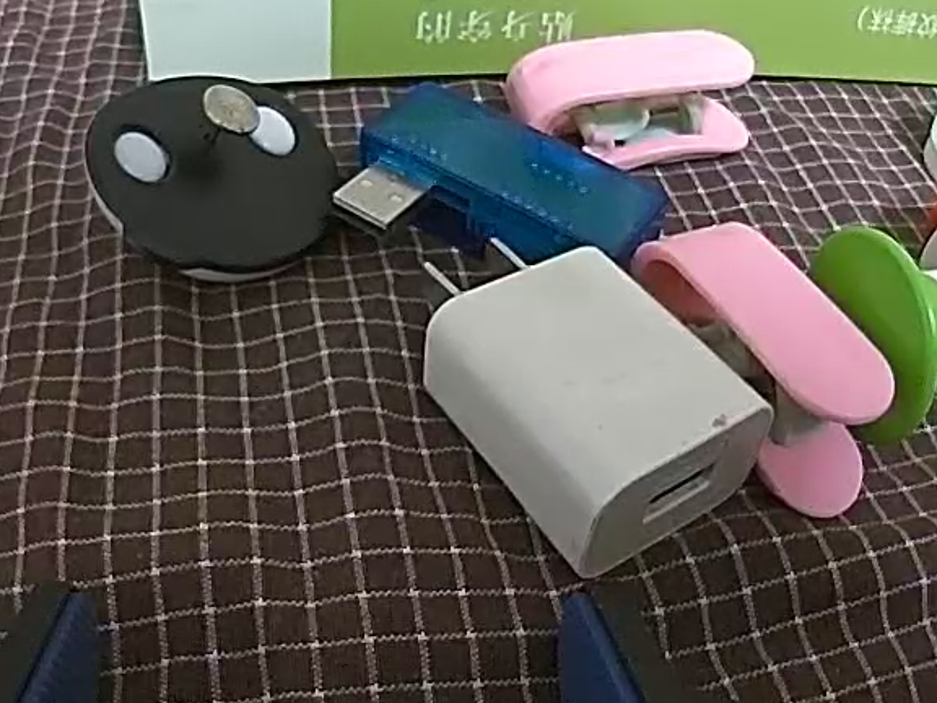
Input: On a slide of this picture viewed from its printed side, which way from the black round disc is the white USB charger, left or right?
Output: Right.
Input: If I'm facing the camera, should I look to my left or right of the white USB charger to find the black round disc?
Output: Right.
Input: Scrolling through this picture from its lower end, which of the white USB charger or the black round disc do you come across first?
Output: The white USB charger.
